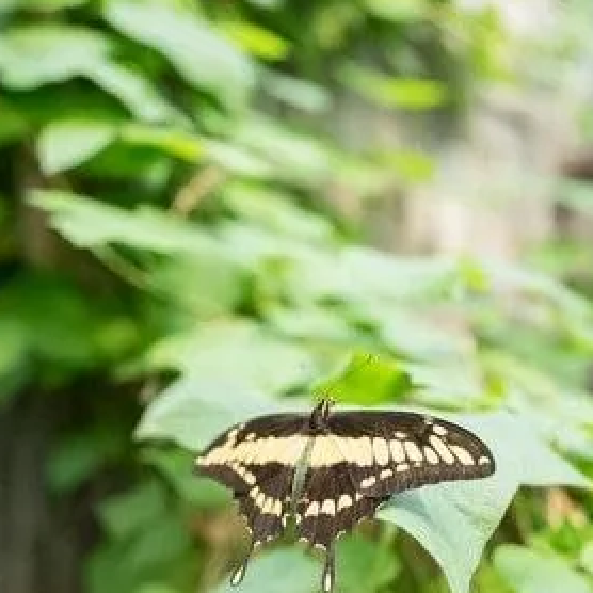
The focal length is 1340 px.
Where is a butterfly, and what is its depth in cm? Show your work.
Position in the image: (333, 470)
Opposite edges: (199, 472), (485, 444)
Size in pixels = sqrt((485 - 199)^2 + (472 - 444)^2) = 287 px
Physical size ≈ 10.1 cm
Distance = focal length * physical size / size in pixels = 1340 * 10.1 / 287 = 47.2 cm
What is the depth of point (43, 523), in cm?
89.2
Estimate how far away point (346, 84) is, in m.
1.120
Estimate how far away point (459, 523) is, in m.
0.456
